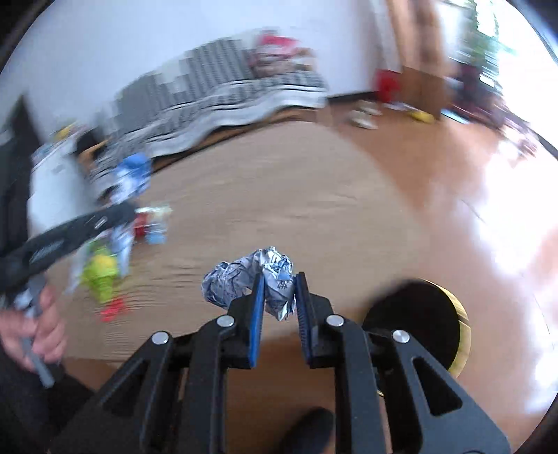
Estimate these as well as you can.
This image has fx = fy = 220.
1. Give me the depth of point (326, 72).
63.3 inches
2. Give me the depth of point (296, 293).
4.3 inches
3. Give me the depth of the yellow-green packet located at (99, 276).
11.0 inches
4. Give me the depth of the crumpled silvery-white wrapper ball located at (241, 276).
5.3 inches
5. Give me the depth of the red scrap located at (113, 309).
10.6 inches
